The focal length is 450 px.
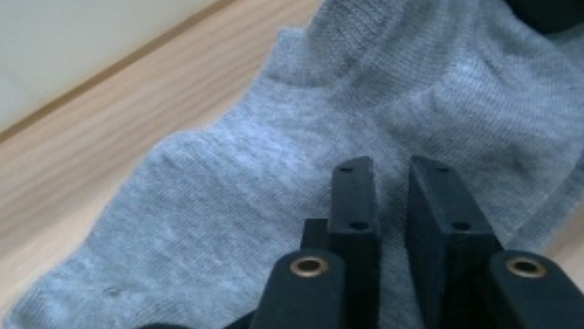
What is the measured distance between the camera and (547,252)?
3.67 inches

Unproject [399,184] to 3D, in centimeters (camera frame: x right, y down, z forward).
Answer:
(2.3, 0.4, 9.4)

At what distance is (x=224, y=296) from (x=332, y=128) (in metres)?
0.043

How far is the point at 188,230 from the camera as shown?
100 mm

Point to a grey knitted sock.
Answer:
[322, 171]

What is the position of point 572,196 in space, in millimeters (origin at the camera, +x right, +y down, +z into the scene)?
(62, 7, 93)

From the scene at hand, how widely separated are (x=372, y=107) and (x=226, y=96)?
0.067 meters

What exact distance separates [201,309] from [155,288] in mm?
11

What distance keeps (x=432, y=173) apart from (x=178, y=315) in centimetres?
5.8

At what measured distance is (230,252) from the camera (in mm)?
98

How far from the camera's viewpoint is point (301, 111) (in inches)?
4.11

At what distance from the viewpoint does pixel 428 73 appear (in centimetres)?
8.7

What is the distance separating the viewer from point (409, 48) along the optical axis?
0.088m

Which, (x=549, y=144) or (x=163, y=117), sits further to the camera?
(x=163, y=117)

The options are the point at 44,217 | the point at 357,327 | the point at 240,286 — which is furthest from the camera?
the point at 44,217

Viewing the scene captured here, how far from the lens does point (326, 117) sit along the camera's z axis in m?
0.101

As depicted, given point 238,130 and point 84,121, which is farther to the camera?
point 84,121

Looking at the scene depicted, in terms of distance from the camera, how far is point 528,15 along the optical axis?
3.24 inches
